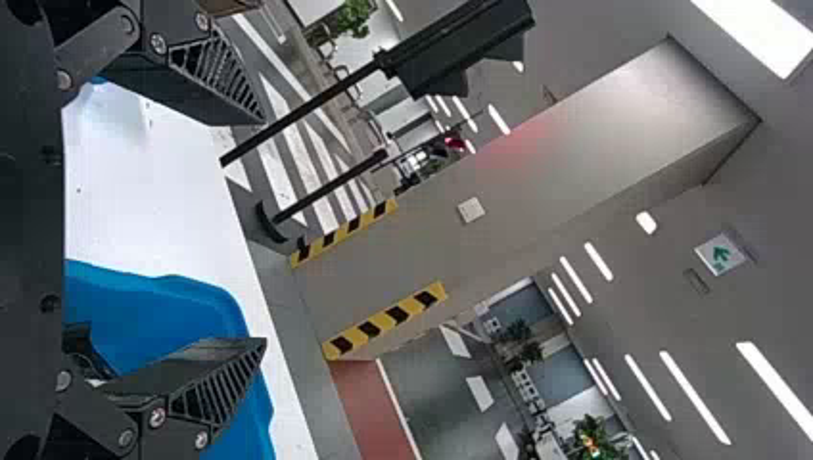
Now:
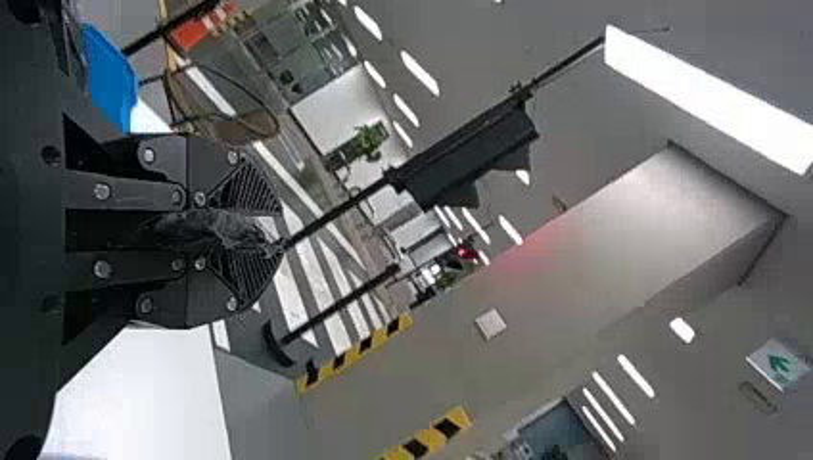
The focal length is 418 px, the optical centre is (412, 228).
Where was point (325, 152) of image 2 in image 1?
[307, 23]
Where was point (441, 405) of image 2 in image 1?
[423, 279]
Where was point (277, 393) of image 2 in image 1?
[271, 266]
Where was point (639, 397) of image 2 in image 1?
[598, 280]
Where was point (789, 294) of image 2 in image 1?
[744, 193]
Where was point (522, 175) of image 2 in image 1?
[517, 64]
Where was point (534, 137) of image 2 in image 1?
[529, 23]
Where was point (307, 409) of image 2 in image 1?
[300, 280]
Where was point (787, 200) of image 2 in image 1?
[764, 105]
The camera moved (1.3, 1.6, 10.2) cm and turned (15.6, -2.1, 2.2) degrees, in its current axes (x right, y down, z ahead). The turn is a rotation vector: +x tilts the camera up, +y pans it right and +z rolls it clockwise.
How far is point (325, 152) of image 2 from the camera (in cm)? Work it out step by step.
Same point in image 1: (307, 23)
Lens distortion: small
Without the rotation = (307, 23) rotated by (-15.6, 2.1, -2.2) degrees = (326, 155)
Parallax in y = 155 - 152 = 3 px, too small to triangulate
Depth: about 944.5 cm
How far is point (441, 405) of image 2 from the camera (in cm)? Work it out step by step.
Same point in image 1: (423, 279)
Lens distortion: small
Without the rotation = (423, 279) rotated by (-15.6, 2.1, -2.2) degrees = (444, 401)
Parallax in y = 401 - 405 = -4 px, too small to triangulate
Depth: about 213.3 cm
